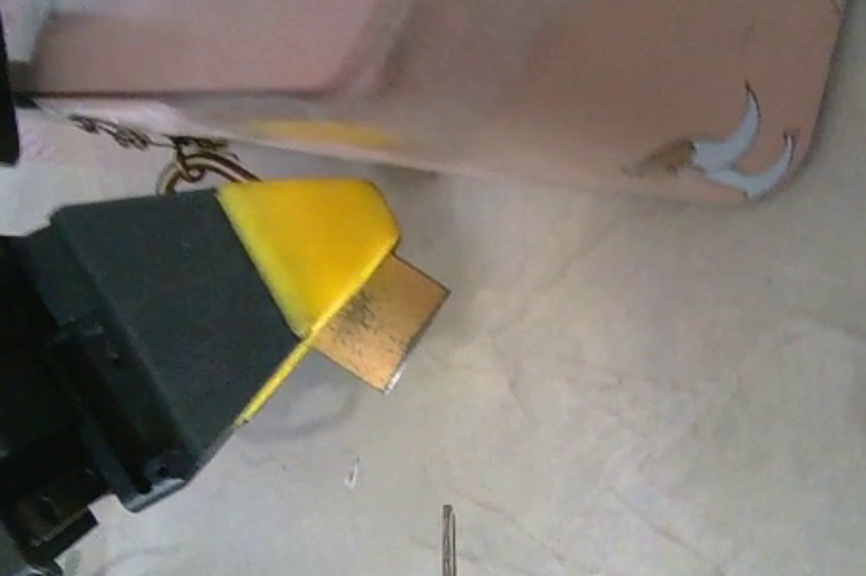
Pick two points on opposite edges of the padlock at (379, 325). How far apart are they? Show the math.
True size ≈ 2.8 cm
Edge pixels: (349, 370), (417, 270)
Apparent size = √((417 - 349)² + (370 - 270)²) = 121 px
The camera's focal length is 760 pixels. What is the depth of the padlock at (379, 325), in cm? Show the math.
Distance from the camera = focal length · true size / apparent size = 760 · 2.8 / 121 = 17.6 cm
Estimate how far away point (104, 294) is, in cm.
14.9
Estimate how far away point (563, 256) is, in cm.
17.0
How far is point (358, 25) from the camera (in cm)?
7.8
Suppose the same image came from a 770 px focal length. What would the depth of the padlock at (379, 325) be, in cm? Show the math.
Distance from the camera = focal length · true size / apparent size = 770 · 2.8 / 121 = 17.8 cm
